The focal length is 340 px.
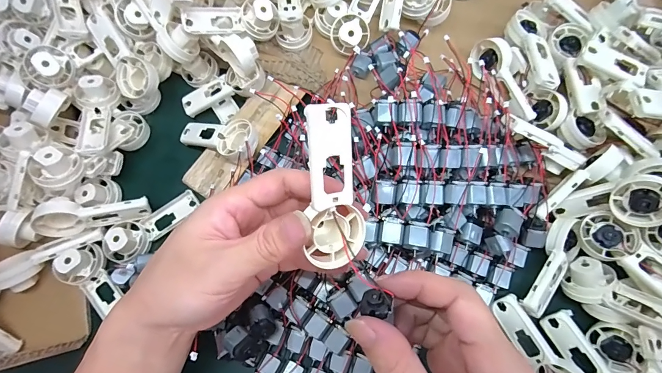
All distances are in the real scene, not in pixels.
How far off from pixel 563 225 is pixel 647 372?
0.393ft

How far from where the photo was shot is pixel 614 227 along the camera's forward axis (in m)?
0.285

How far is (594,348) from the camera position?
28.5 cm

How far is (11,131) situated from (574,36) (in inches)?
20.92

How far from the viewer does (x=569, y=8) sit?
0.342 meters

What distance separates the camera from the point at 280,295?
289 millimetres

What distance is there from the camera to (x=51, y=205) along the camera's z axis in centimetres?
30.1

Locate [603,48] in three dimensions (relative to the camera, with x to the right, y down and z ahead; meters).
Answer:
(0.245, -0.124, 0.310)

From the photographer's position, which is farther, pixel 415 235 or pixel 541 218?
pixel 541 218

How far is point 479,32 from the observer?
39.5cm

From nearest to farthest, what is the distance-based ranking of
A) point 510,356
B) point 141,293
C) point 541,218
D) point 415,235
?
1. point 510,356
2. point 141,293
3. point 415,235
4. point 541,218

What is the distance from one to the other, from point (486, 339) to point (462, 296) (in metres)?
0.021

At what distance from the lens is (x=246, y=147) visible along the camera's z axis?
12.35 inches

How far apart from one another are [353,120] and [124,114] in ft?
0.809

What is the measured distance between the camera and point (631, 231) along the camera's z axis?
280 millimetres

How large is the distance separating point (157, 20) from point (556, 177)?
1.371ft

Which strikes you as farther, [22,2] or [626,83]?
[22,2]

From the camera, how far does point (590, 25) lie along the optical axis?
0.335 metres

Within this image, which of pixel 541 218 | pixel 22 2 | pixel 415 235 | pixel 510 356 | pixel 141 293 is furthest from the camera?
pixel 22 2

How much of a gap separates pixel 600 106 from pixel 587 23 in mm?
91

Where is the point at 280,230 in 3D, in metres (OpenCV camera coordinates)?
(-0.027, 0.023, 0.182)

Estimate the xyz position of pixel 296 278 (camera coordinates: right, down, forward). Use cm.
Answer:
(-2.9, 7.8, 29.1)

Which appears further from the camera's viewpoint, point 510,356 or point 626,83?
point 626,83
